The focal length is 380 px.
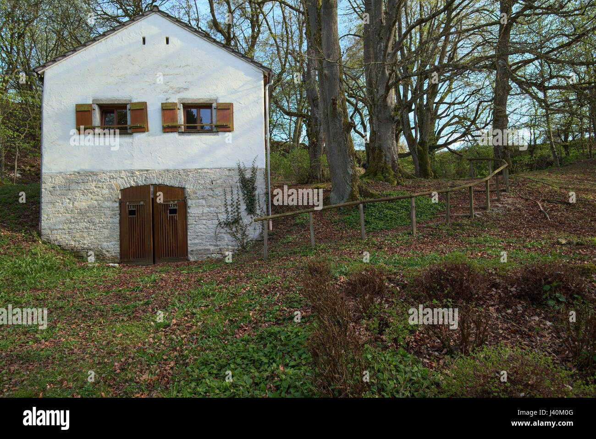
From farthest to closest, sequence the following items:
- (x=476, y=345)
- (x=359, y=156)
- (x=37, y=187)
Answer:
1. (x=359, y=156)
2. (x=37, y=187)
3. (x=476, y=345)

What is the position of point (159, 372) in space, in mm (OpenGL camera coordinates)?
(-1673, -1847, -4555)

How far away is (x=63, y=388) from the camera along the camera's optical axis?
14.3 feet

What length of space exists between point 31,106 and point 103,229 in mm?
12497

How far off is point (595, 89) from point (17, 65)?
76.1ft

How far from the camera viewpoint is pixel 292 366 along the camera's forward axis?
14.3 feet

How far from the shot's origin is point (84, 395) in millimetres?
4191

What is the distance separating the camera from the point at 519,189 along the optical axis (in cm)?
1260

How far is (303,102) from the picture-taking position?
71.8ft

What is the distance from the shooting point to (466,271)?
5488mm

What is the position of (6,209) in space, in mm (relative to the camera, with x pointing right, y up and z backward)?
(-10029, 347, -12977)

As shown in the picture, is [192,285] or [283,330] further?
[192,285]

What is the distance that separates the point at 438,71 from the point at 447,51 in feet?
10.4

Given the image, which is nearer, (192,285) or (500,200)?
(192,285)

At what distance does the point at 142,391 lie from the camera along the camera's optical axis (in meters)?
4.23

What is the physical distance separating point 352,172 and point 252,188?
3.16 m

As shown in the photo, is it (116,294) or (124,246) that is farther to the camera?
(124,246)

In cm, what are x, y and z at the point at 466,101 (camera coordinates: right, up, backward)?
(807, 564, -1808)

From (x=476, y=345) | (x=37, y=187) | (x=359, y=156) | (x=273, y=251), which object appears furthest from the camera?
(x=359, y=156)

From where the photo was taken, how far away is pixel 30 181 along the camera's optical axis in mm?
19641

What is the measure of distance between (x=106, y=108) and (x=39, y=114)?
10.7 m

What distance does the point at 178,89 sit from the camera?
11766 mm

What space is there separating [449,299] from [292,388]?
2.55m
